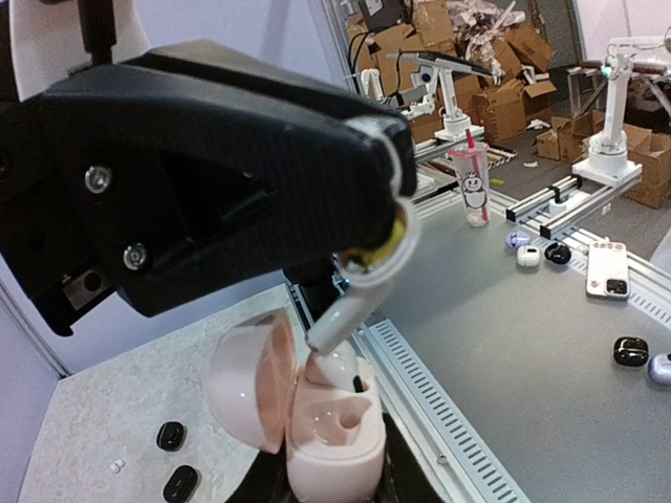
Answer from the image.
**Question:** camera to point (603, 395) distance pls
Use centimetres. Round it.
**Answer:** 33 centimetres

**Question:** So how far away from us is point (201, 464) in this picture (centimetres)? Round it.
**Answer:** 44 centimetres

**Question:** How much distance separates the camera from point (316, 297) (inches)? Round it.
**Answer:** 26 inches

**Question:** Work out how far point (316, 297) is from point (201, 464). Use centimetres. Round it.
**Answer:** 36 centimetres

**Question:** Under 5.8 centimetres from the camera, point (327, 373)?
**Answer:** no

